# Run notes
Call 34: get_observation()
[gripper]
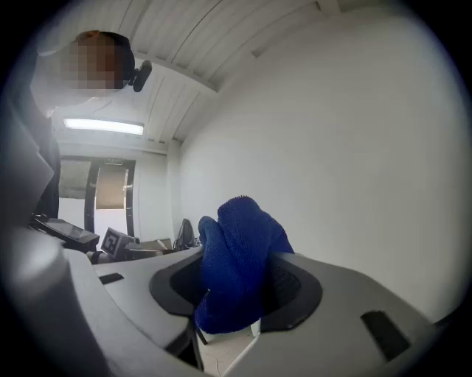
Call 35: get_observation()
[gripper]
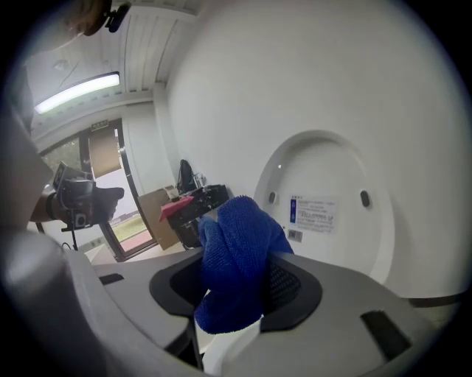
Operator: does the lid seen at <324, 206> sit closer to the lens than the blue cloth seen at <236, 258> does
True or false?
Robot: False
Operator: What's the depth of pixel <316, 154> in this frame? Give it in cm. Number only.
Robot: 24.0
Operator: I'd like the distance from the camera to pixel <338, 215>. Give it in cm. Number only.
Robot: 21.4
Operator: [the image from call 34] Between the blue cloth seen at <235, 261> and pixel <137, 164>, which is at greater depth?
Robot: pixel <137, 164>
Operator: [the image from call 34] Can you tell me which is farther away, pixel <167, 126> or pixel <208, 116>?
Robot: pixel <167, 126>
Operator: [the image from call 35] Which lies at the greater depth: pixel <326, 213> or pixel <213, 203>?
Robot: pixel <213, 203>
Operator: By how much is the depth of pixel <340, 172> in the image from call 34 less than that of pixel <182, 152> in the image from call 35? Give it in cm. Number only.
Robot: 90.6
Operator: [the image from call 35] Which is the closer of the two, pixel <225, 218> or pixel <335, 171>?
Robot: pixel <225, 218>
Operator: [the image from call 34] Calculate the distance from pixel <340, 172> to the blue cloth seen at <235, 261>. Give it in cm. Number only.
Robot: 58.6
